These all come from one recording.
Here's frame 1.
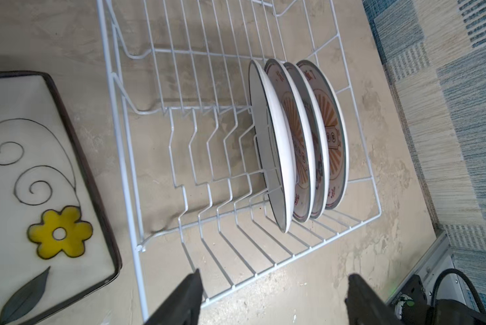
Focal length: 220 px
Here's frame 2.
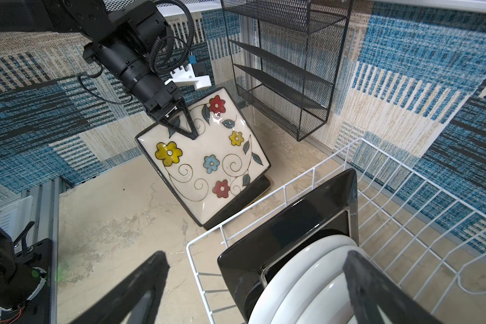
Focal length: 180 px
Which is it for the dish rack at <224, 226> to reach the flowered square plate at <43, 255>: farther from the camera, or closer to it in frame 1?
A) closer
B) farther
A
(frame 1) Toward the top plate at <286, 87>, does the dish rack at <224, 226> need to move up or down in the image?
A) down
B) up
B
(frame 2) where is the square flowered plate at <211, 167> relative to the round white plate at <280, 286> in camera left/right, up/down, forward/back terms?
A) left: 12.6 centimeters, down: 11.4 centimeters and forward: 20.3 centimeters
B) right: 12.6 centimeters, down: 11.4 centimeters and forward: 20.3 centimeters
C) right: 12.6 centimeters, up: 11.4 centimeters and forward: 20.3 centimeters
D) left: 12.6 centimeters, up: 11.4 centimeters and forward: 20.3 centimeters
D
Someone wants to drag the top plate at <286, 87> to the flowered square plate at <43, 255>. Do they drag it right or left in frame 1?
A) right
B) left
B
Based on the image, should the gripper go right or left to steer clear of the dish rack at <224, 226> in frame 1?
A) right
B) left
A
